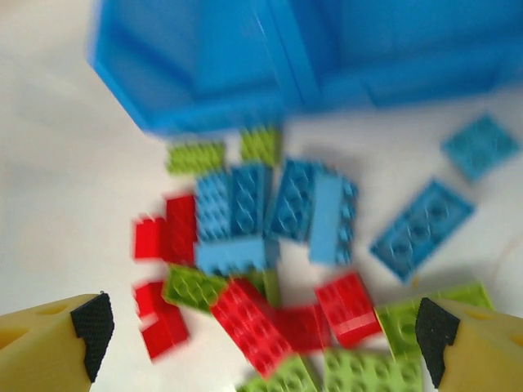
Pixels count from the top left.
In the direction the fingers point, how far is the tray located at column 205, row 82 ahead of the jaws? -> Close to 278 millimeters.
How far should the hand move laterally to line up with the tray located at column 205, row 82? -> Should be 60 millimeters left.
